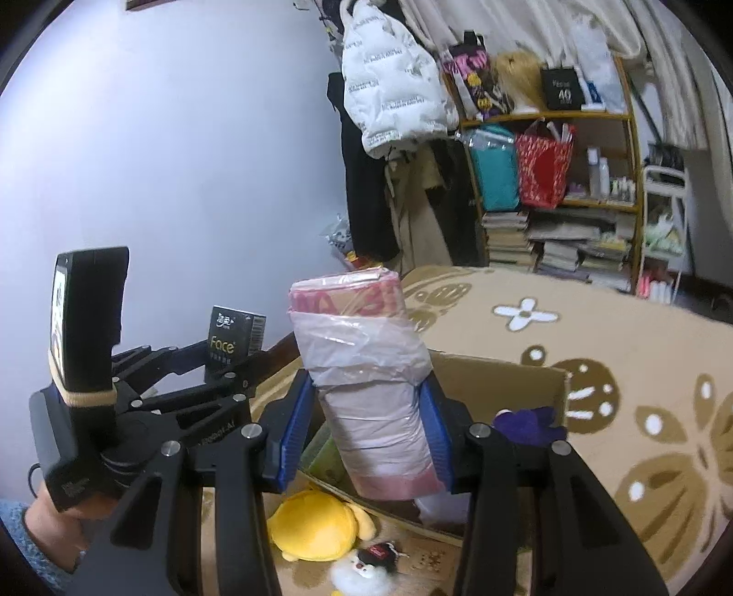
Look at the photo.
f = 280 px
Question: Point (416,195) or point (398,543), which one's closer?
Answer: Point (398,543).

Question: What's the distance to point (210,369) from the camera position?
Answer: Roughly 0.198 m.

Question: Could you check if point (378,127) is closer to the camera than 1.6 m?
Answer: Yes.

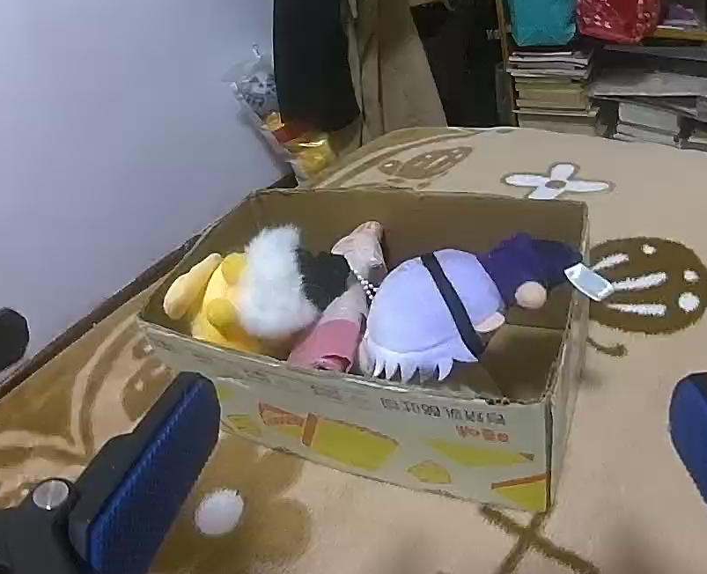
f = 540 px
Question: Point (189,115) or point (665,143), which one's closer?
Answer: Point (665,143).

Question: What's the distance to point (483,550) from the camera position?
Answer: Roughly 0.266 m.

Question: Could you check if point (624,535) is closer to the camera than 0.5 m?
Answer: Yes.

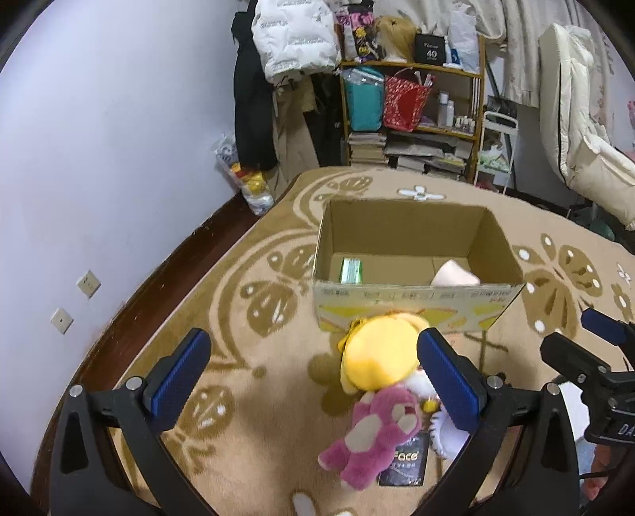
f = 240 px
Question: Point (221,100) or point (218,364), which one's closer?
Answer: Point (218,364).

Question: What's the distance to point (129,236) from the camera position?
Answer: Roughly 0.833 m.

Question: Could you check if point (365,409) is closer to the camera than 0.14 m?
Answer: No.

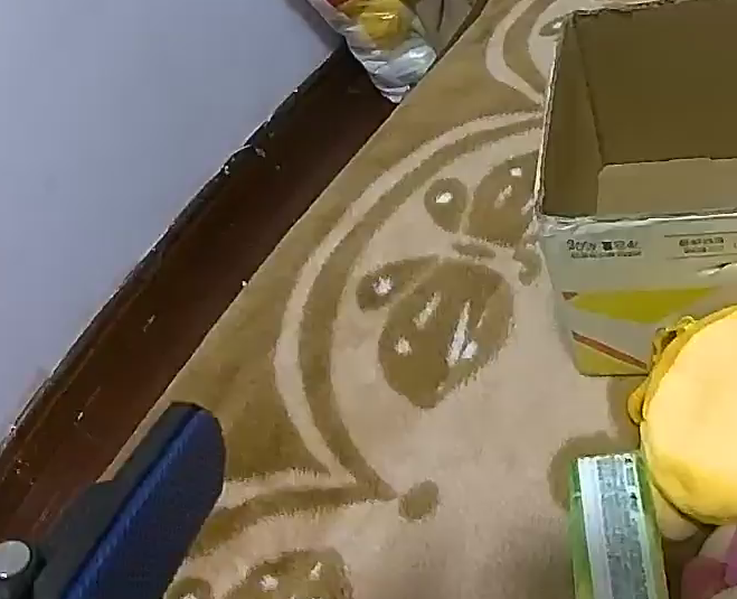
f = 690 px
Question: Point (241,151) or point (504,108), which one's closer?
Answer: Point (504,108).

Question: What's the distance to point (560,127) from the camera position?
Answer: Roughly 0.286 m.

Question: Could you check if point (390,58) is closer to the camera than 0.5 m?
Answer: No.

